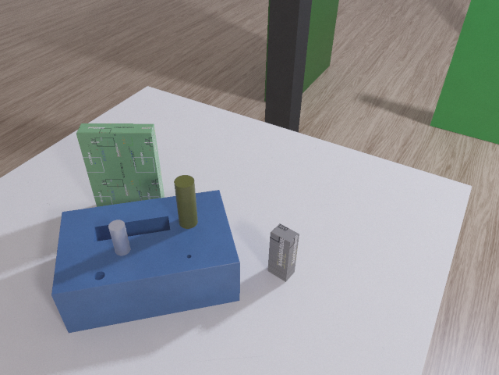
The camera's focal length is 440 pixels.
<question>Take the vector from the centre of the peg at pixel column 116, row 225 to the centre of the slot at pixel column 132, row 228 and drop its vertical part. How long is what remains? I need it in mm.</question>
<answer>31 mm</answer>
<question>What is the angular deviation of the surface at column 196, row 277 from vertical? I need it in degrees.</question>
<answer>0°</answer>
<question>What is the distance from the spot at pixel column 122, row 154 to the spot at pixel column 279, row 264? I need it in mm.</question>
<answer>223 mm</answer>
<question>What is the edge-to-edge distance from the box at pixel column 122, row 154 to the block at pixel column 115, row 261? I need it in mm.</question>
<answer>43 mm</answer>
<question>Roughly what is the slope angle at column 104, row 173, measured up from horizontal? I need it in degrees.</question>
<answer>90°</answer>
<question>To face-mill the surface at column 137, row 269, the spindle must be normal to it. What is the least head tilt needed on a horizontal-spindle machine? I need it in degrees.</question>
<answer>90°</answer>
